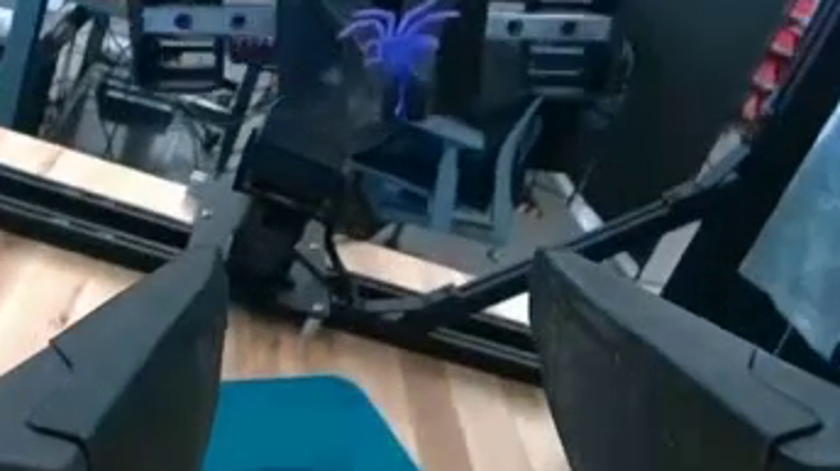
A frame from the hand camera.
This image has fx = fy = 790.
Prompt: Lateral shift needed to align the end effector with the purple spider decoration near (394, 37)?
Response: right by 1.4 centimetres

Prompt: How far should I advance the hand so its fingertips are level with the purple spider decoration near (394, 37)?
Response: around 15.2 centimetres

